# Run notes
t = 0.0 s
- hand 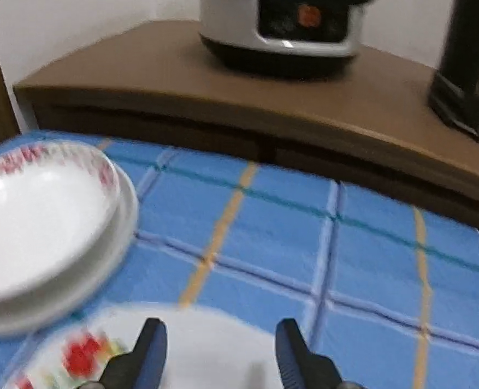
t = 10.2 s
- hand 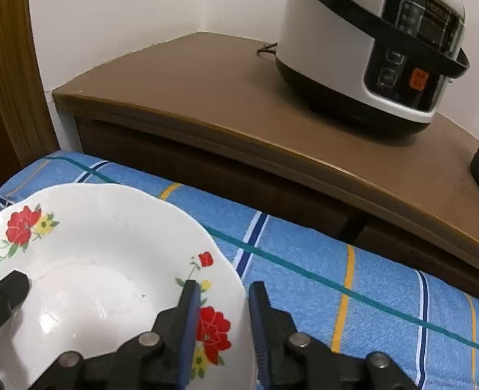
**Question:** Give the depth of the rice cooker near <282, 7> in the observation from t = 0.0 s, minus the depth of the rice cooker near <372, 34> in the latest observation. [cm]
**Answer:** 13.1

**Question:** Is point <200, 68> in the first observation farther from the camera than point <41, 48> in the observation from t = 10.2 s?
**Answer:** Yes.

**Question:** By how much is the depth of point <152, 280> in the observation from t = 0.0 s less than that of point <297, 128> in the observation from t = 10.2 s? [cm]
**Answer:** 3.0

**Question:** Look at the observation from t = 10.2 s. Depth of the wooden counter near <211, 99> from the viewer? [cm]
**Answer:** 25.2

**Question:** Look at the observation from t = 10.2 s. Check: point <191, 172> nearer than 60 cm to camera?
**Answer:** Yes.

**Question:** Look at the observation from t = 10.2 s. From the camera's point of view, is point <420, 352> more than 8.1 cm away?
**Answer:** Yes.

